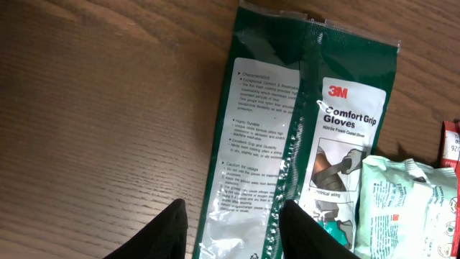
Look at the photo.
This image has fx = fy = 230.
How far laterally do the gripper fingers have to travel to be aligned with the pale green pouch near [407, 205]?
14.0 cm to the right or so.
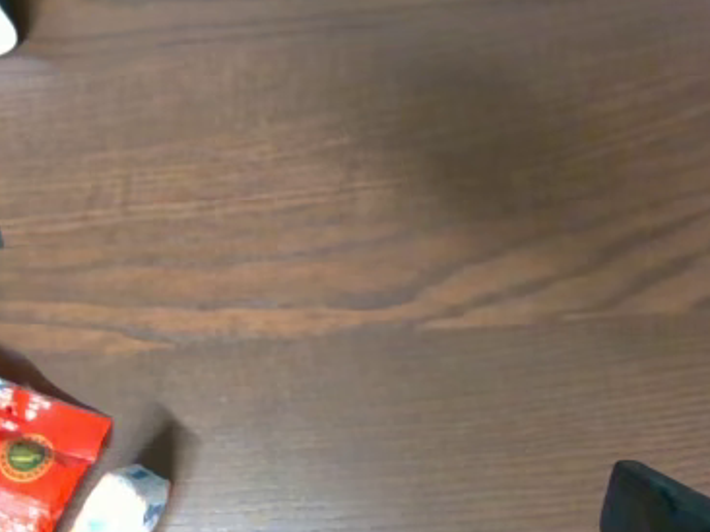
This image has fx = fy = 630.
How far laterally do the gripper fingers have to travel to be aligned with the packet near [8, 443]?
14.7 cm to the left or so.
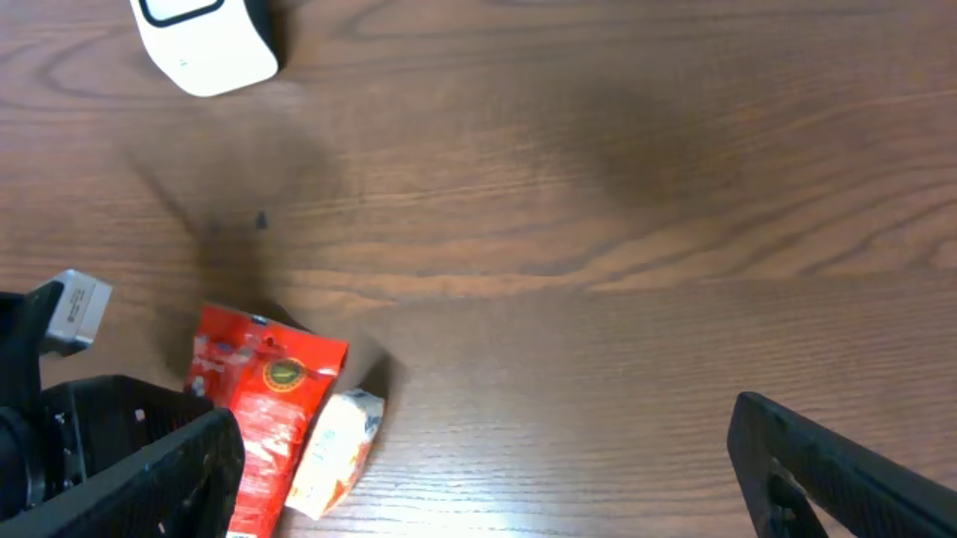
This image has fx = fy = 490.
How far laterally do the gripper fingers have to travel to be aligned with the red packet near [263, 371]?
15.0 cm to the left or so.
